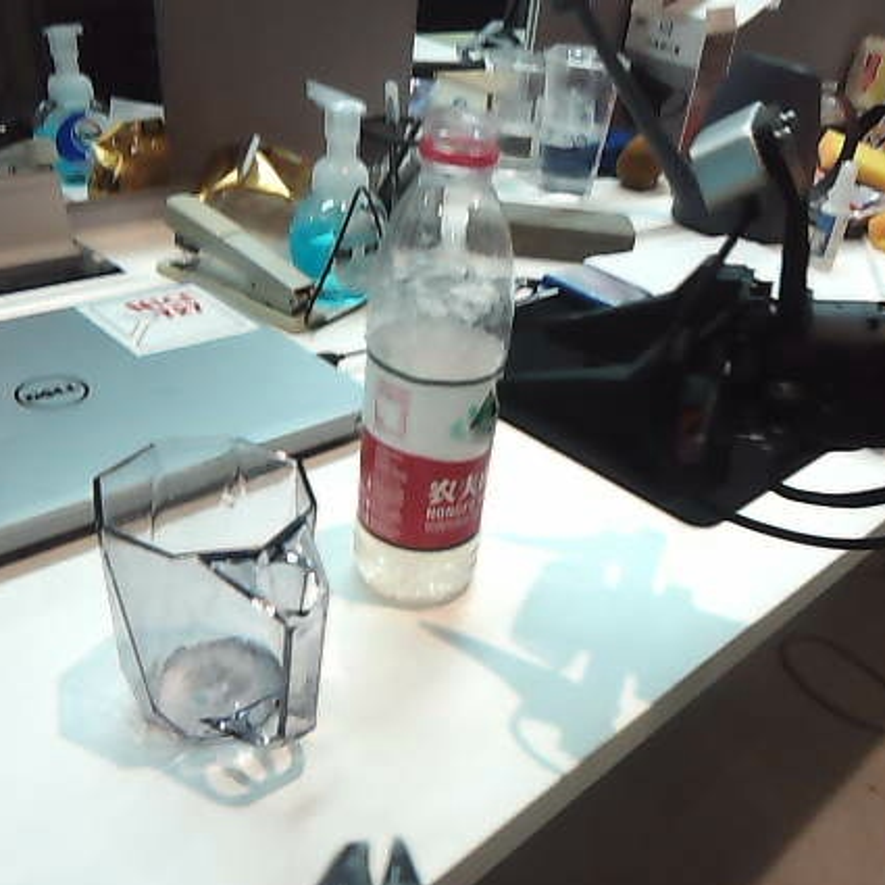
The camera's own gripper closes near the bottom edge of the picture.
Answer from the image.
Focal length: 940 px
### How distant is the bottle at <442, 282> from the gripper fingertips?
Something like 304 millimetres.

